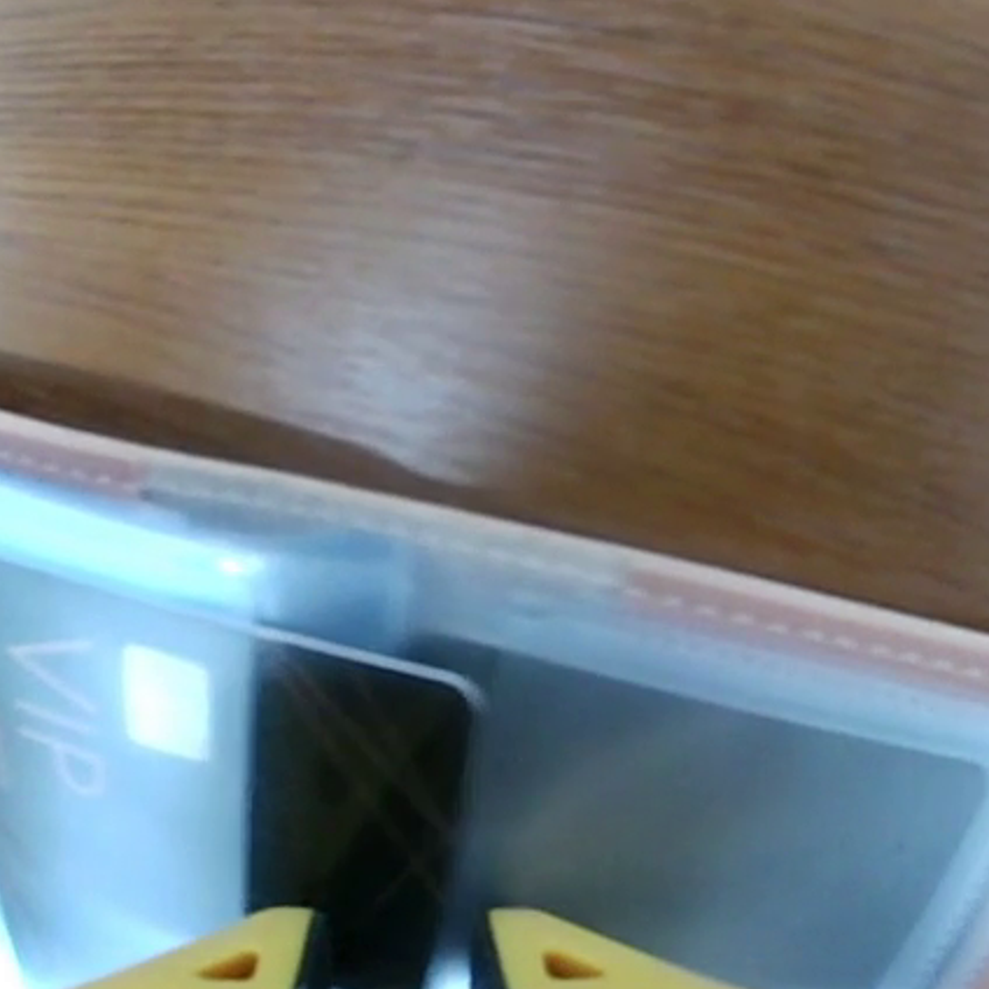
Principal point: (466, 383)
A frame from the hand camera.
In centimeters, how far is the dark grey credit card from the fingertips along x, y and z, given camera axes x right, y down, z forward? Positive values mean it lies in that axis's positive direction from the fingertips.

[-2.7, -1.5, 0.3]

